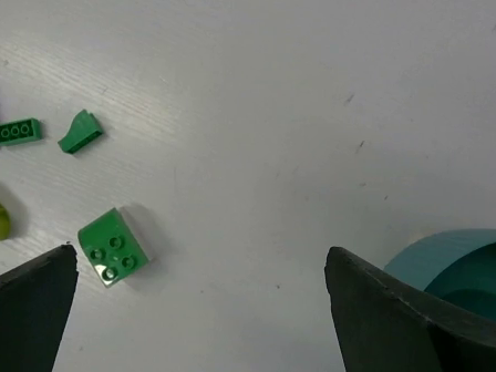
### To push the green lego at (111, 247) aside, should the gripper travel along the left or right part of the frame?
left

### To check whether a tray fits between them, you run a ruler from the green brick at (18, 132) toward the green lego at (111, 247). Which way in the picture does it point, left or right?
right

